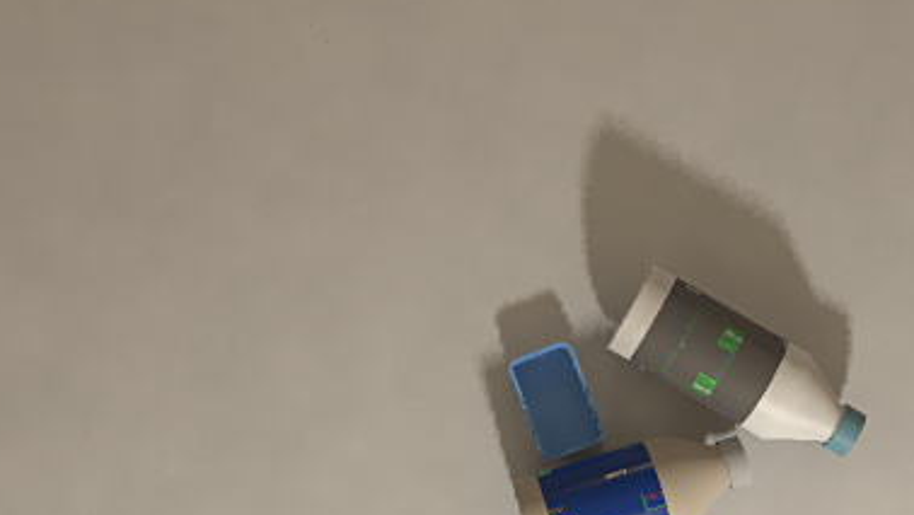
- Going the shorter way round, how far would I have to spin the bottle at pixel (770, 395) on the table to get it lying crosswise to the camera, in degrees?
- 31°
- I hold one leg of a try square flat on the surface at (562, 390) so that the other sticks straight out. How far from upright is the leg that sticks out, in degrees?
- 0°
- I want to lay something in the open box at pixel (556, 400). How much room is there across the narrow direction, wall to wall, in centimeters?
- 3.8 centimeters
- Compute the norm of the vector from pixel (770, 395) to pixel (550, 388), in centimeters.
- 14.1 centimeters
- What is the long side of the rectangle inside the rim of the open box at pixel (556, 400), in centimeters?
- 6.2 centimeters
